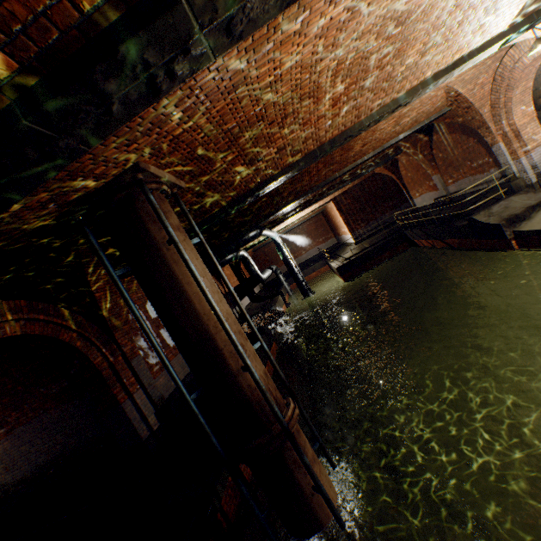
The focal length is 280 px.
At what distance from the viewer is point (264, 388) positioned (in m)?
3.91

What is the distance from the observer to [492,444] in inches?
322

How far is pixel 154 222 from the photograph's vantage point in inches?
159

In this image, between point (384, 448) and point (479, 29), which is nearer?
point (479, 29)

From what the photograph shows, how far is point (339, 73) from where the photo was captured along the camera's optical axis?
14.4 feet

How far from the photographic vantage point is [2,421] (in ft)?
26.6

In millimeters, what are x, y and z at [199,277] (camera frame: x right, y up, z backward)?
(-991, -97, -3864)

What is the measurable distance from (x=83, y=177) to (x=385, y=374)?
1510 cm

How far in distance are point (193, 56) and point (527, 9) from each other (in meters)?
7.53

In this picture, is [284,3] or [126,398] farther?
[126,398]

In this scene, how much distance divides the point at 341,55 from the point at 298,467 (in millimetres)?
6121

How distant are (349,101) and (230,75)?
3.40 m

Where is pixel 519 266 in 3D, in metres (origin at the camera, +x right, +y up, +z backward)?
(8.83, 0.15, -9.72)

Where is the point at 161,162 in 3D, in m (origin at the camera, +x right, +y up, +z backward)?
(-1.59, 1.57, -4.01)

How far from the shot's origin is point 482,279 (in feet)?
40.7

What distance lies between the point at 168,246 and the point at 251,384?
2.40 meters

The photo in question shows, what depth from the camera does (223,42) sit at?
6.65ft

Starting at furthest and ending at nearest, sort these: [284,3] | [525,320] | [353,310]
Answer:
[353,310]
[525,320]
[284,3]

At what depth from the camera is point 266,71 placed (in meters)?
3.29

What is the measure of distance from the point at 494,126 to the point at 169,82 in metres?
12.9

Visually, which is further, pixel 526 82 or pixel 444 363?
pixel 444 363

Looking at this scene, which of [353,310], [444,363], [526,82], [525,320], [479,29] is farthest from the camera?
[353,310]

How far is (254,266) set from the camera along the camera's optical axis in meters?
16.6
